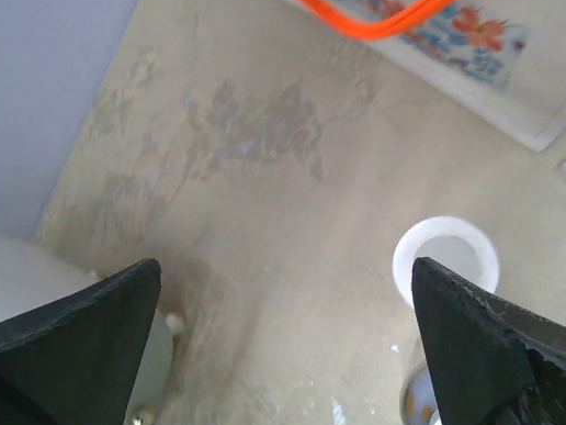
Compared with the fingertips, the canvas bag at (525, 23) sits off to the side by 14.4 cm to the right.
